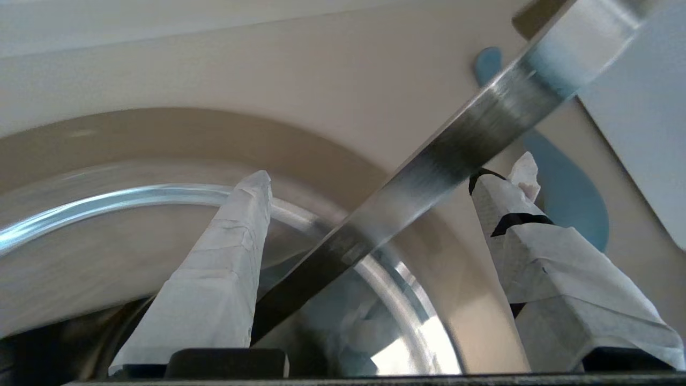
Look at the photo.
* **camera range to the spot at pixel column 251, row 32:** 18 cm.
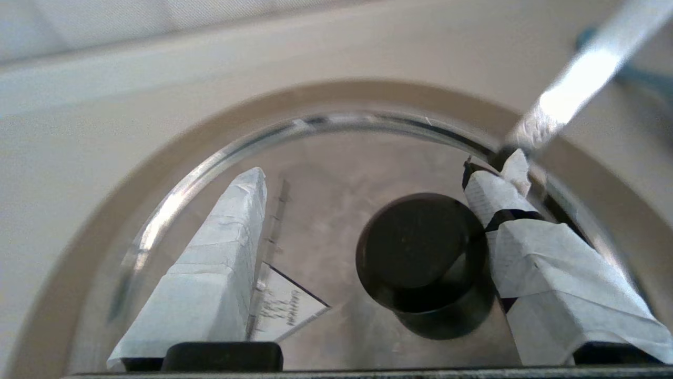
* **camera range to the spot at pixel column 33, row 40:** 24 cm.
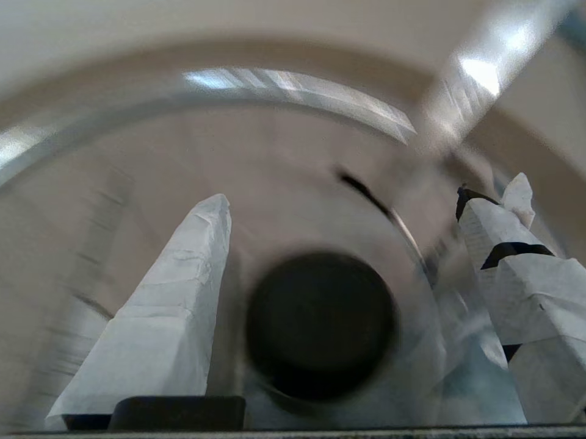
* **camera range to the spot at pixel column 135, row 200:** 17 cm.
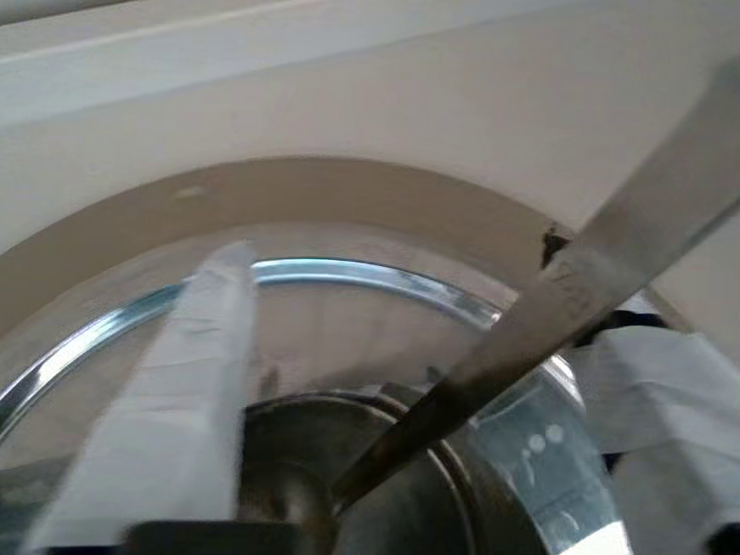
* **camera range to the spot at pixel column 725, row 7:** 24 cm.
